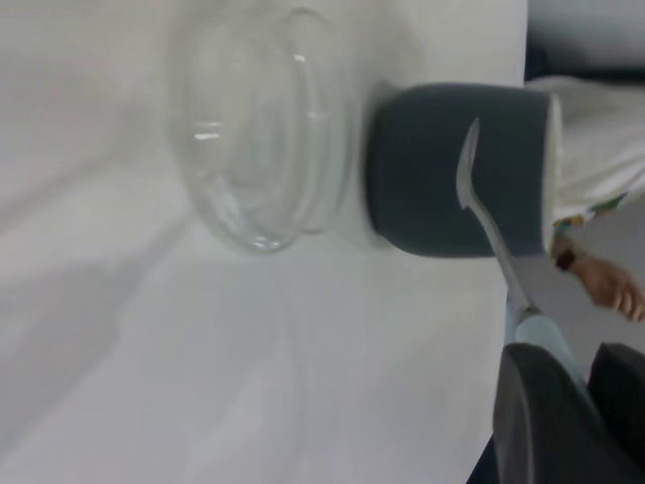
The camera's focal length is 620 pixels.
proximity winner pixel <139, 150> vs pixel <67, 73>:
pixel <67, 73>
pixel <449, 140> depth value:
30.8 cm
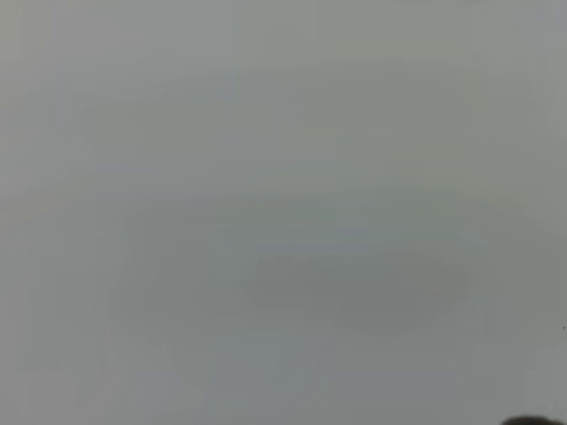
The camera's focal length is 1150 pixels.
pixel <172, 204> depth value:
51.9 cm
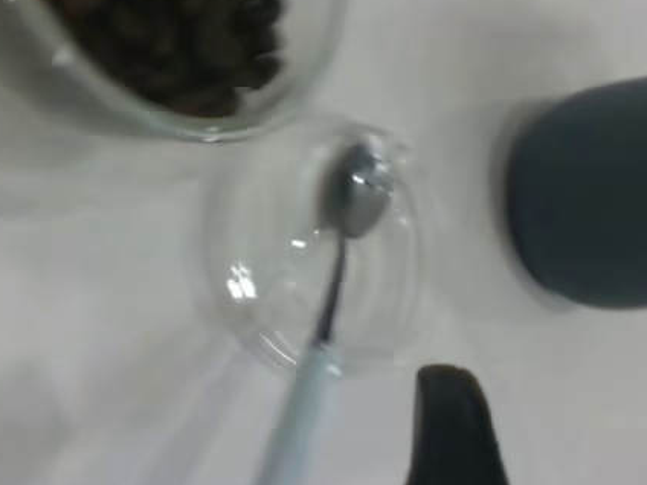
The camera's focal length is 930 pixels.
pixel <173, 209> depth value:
27.3 cm
